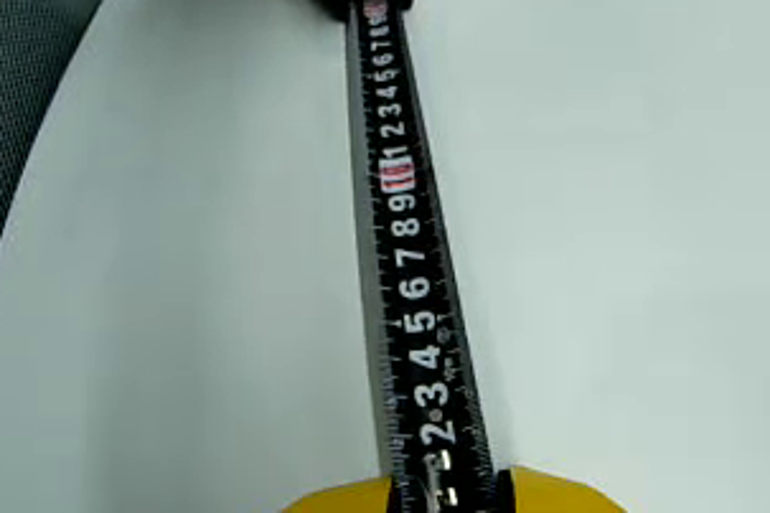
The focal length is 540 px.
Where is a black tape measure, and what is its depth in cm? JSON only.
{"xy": [440, 466], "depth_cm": 11.5}
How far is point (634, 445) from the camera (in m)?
0.126
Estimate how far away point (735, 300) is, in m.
0.146
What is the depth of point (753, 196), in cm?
16.7
